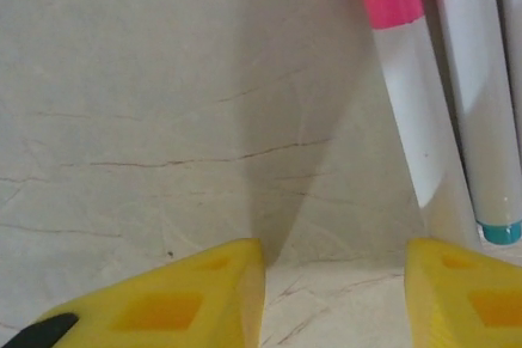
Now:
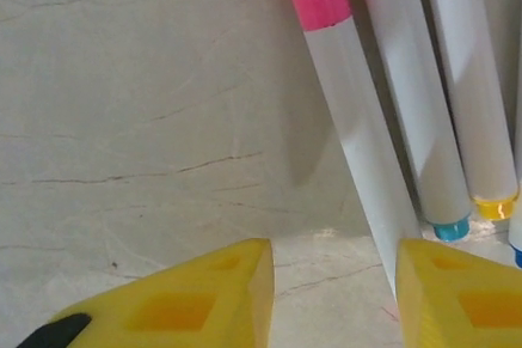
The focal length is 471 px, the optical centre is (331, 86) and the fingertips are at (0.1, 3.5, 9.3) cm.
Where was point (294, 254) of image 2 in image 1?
[357, 248]
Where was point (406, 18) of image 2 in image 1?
[477, 5]
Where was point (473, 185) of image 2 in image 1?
out of view
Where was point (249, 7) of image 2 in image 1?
out of view
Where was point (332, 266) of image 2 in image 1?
[396, 262]
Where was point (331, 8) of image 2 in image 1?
[405, 6]
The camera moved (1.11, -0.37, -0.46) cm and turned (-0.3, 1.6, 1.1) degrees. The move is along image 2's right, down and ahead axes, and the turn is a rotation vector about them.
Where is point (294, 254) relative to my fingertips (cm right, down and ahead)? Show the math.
Match in image 1: (357, 248)
Lens distortion: small
With the camera's turn undone = (357, 248) rotated by (0.3, -1.6, -1.1) degrees = (347, 245)
Parallax in x = 347 − 294 = 53 px
Pixels from centre = 347 − 331 = 16 px
Depth = (focal length × move right − pixels from centre × move ahead) / parallax = (471 × 1.11 − 16 × (-0.46)) / 53 = (522.81 − (-7.36)) / 53 = 530.17 / 53 = 10.0 cm
Right of the camera = (x − centre x) × depth / focal length = (294 − 331) × 10.0 / 471 = -0.8 cm
Down from the camera = (y − centre y) × depth / focal length = (254 − 86) × 10.0 / 471 = 3.6 cm
Offset = (right, down, depth) − fingertips = (-0.8, 3.6, 10.0) − (0.1, 3.5, 9.3) = (-0.9, 0.1, 0.7) cm
Is that point where the fingertips would close? maybe
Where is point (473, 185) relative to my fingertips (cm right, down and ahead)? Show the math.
Match in image 1: out of view, so can't triangulate
Estimated depth ≈ 9.3 cm
Right of the camera = (x − centre x) × depth / focal length = (473 − 331) × 9.3 / 471 = 2.8 cm
Down from the camera = (y − centre y) × depth / focal length = (185 − 86) × 9.3 / 471 = 2.0 cm
Offset = (right, down, depth) − fingertips = (2.8, 2.0, 9.3) − (0.1, 3.5, 9.3) = (2.7, -1.5, 0.0) cm
Is that point where the fingertips would close? maybe
